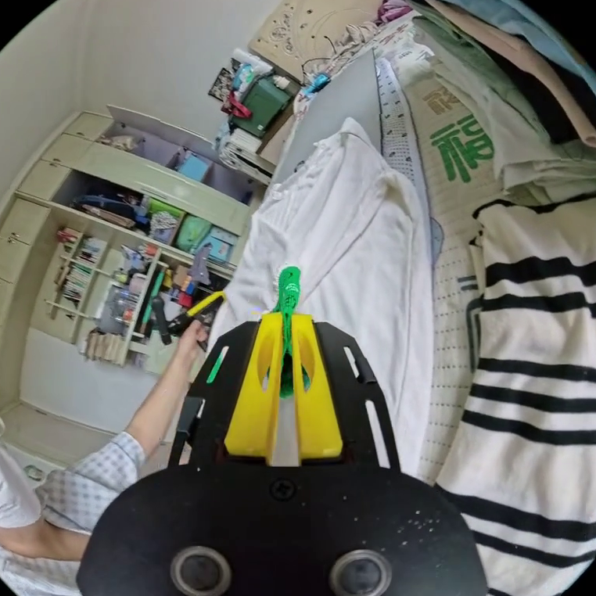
Prompt: Is the separation between pixel (319, 237) and the camera under 56 centimeters?
A: No
B: Yes
Response: B

Prompt: Looking at this photo, what's the depth of pixel (364, 330)?
A: 46.1 centimeters
B: 89.5 centimeters
C: 23.7 centimeters
Response: C

Prompt: Compute the depth of pixel (271, 129) in camera coordinates.
A: 190.1 centimeters
B: 269.7 centimeters
Response: A

Prompt: What's the camera depth reading for pixel (210, 215)?
A: 265.9 centimeters
B: 450.1 centimeters
Response: A

